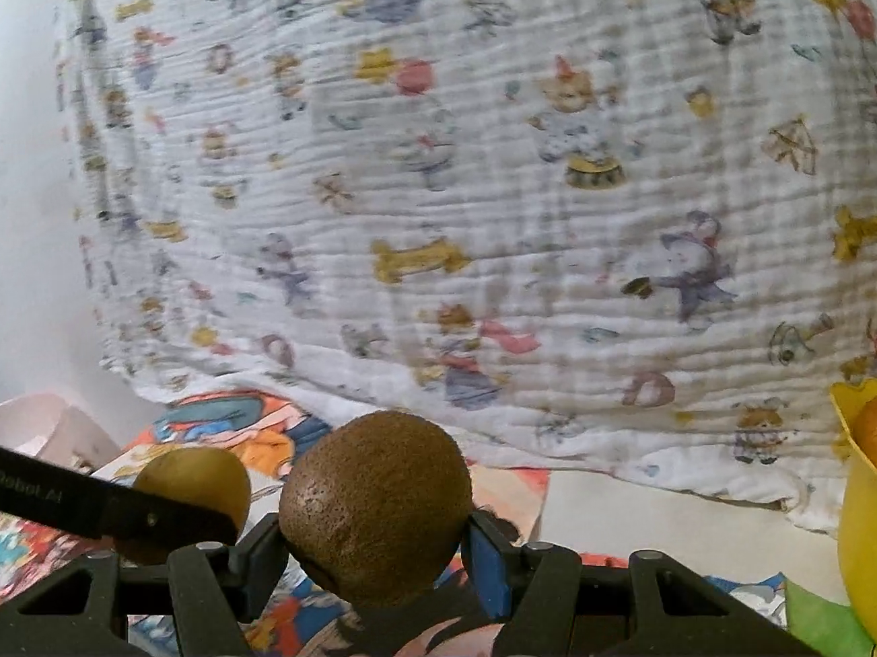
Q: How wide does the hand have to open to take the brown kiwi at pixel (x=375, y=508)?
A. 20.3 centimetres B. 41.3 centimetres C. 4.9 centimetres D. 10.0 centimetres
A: C
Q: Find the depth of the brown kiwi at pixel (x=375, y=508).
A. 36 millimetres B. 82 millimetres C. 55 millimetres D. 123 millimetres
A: D
